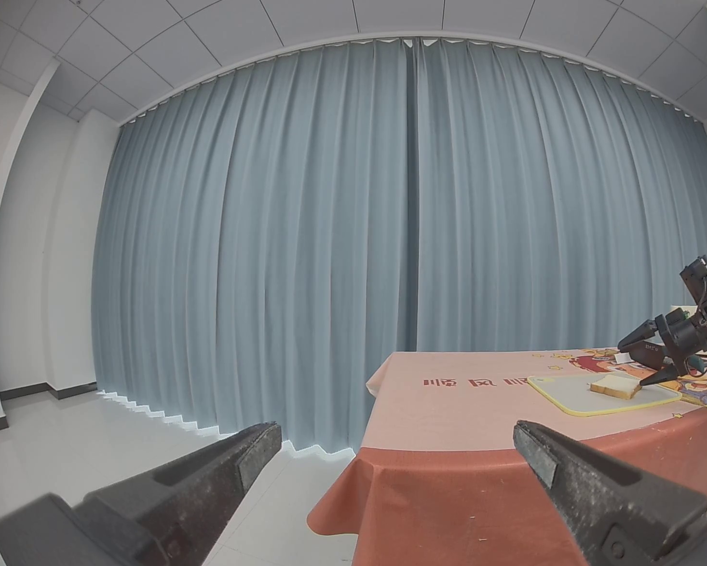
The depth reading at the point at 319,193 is 1.43 metres.
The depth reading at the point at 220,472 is 0.06 metres.
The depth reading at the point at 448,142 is 1.30 metres.
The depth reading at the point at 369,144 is 1.37 metres.
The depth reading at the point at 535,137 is 1.20 metres.
